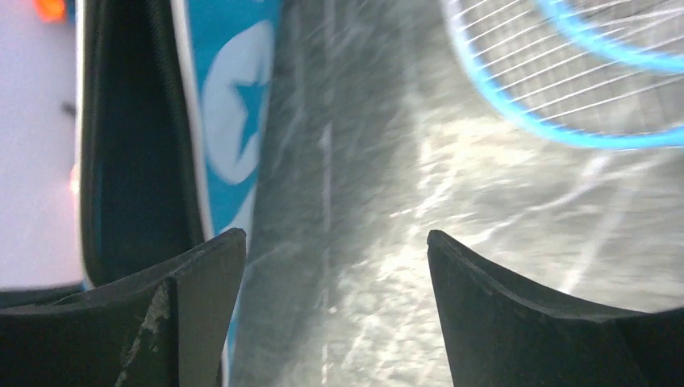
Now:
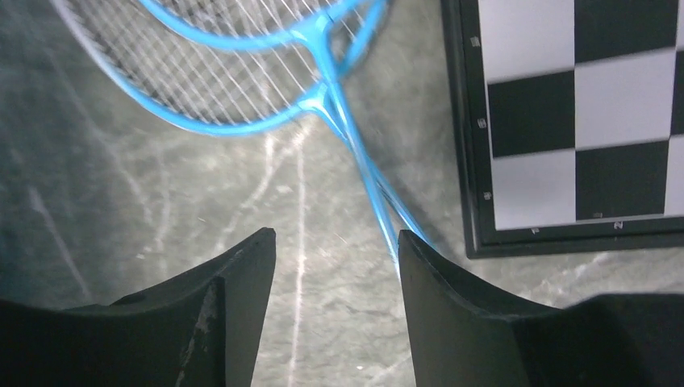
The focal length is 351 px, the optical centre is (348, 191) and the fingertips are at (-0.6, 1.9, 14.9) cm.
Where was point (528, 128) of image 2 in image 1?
out of view
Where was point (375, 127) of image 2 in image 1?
out of view
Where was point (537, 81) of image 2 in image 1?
out of view
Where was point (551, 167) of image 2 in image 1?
out of view
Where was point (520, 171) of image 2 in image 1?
out of view
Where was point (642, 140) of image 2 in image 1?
out of view
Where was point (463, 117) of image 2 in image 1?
out of view
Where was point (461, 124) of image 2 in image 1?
out of view
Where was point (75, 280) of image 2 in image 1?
[322, 211]
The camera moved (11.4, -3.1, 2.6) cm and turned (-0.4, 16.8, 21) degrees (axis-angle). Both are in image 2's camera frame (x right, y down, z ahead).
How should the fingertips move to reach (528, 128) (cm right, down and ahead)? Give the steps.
Same point in image 1: out of view, so can't triangulate
Estimated depth: about 15.9 cm
Right of the camera = (x - centre x) * depth / focal length = (528 - 348) * 15.9 / 351 = 8.2 cm
Down from the camera = (y - centre y) * depth / focal length = (128 - 191) * 15.9 / 351 = -2.9 cm
Offset = (right, down, depth) - fingertips = (8.2, -2.9, 15.9) - (-0.6, 1.9, 14.9) = (8.8, -4.8, 1.0) cm
Between the fingers? no
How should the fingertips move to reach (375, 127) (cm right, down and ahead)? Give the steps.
Same point in image 1: out of view, so can't triangulate
Estimated depth: about 19.3 cm
Right of the camera = (x - centre x) * depth / focal length = (375 - 348) * 19.3 / 351 = 1.5 cm
Down from the camera = (y - centre y) * depth / focal length = (127 - 191) * 19.3 / 351 = -3.5 cm
Offset = (right, down, depth) - fingertips = (1.5, -3.5, 19.3) - (-0.6, 1.9, 14.9) = (2.1, -5.4, 4.4) cm
Between the fingers? no
